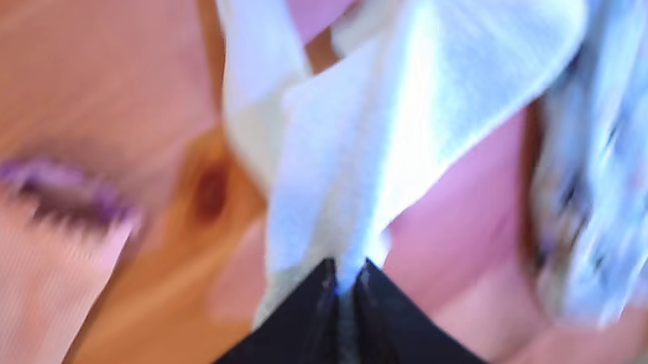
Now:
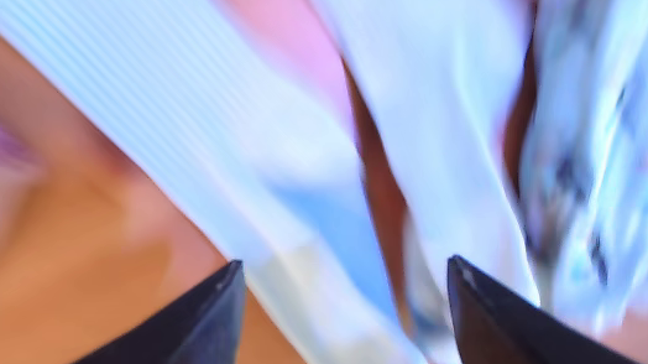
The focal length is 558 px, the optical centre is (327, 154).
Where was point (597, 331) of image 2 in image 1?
[605, 324]
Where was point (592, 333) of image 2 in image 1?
[601, 326]
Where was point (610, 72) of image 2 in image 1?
[600, 113]
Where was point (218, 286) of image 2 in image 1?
on the gripper
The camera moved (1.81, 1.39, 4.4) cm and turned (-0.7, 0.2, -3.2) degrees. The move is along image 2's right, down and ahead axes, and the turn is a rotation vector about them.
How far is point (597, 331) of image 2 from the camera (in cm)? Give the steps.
Match in image 1: (605, 324)
Lens distortion: small
Corrected for the turn = (605, 324) rotated by (0.7, -0.2, 3.2) degrees = (592, 331)
Parallax in x = 592 - 597 = -5 px, too small to triangulate
Estimated depth ≈ 24.3 cm
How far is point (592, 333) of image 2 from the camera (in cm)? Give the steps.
Match in image 1: (601, 326)
Lens distortion: small
Corrected for the turn = (601, 326) rotated by (0.7, -0.2, 3.2) degrees = (588, 333)
Parallax in x = 588 - 592 = -4 px, too small to triangulate
Estimated depth ≈ 24.3 cm
